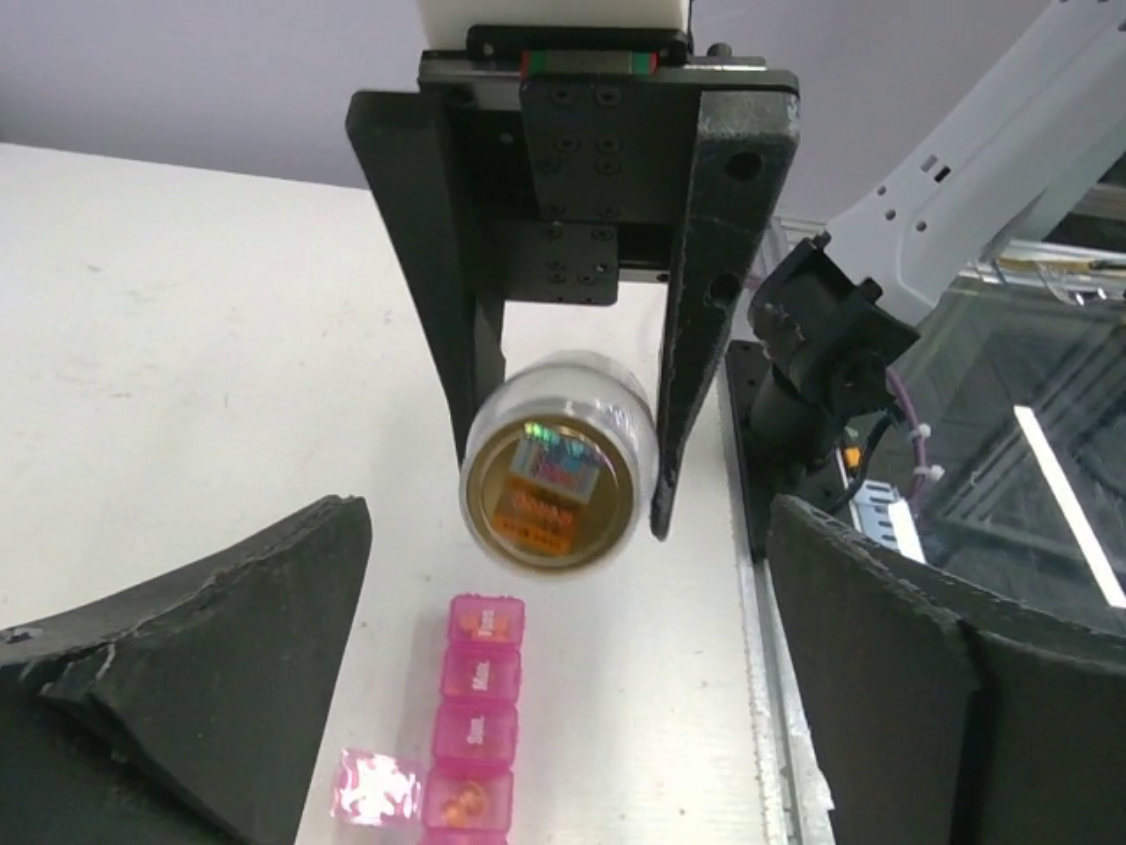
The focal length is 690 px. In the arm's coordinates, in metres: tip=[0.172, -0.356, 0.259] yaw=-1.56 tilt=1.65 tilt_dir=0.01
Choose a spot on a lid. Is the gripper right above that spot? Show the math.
Lid: at (549, 483)
Going straight down, the gripper lands at: (564, 513)
Offset right in the image ≈ -0.003 m
Offset up in the image ≈ 0.005 m
Image right, in the arm's axes = (cos(yaw), sin(yaw)) = (cos(-1.56), sin(-1.56)) = (0.011, -1.000)
Image up, in the arm's axes = (-sin(yaw), cos(yaw)) = (1.000, 0.011)
Move = offset right * image right + offset up * image up = -0.003 * (0.011, -1.000) + 0.005 * (1.000, 0.011) = (0.005, 0.003) m
New position = tip + move = (0.172, -0.356) + (0.005, 0.003) = (0.177, -0.353) m
Length of the move = sqrt(0.005^2 + 0.003^2) = 0.006 m
Lined up (within 0.02 m)? 0.006 < 0.02, so yes
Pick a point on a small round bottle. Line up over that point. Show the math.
Small round bottle: at (560, 449)
Going straight down, the gripper lands at: (564, 513)
Offset right in the image ≈ -0.001 m
Offset up in the image ≈ 0.009 m
Image right, in the arm's axes = (cos(yaw), sin(yaw)) = (cos(-1.56), sin(-1.56)) = (0.011, -1.000)
Image up, in the arm's axes = (-sin(yaw), cos(yaw)) = (1.000, 0.011)
Move = offset right * image right + offset up * image up = -0.001 * (0.011, -1.000) + 0.009 * (1.000, 0.011) = (0.009, 0.001) m
New position = tip + move = (0.172, -0.356) + (0.009, 0.001) = (0.181, -0.355) m
Length of the move = sqrt(0.009^2 + 0.001^2) = 0.009 m
Lined up to begin with (within 0.02 m)? 0.009 < 0.02, so yes
